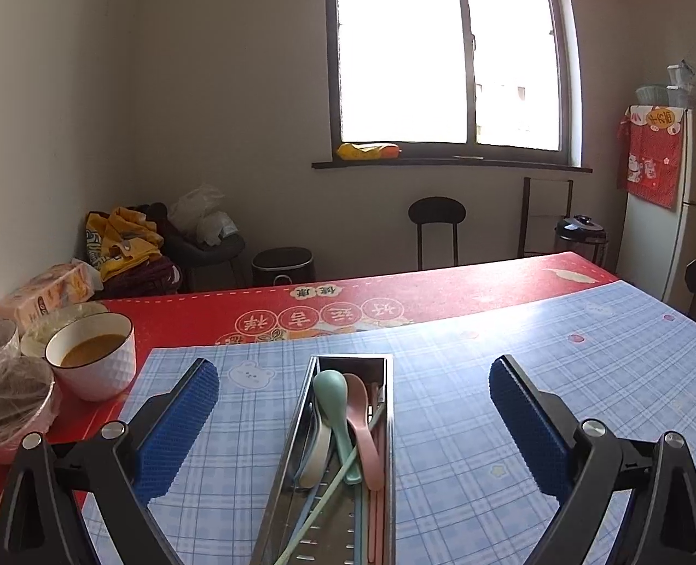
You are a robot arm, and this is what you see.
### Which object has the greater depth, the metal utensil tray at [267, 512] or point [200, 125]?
point [200, 125]

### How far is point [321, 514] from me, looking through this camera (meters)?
approximately 0.240m

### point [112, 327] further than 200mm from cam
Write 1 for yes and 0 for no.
1

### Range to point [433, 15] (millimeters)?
approximately 1208mm

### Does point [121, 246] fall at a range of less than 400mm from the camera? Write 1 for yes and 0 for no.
0

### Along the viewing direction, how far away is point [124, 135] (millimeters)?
approximately 1021mm

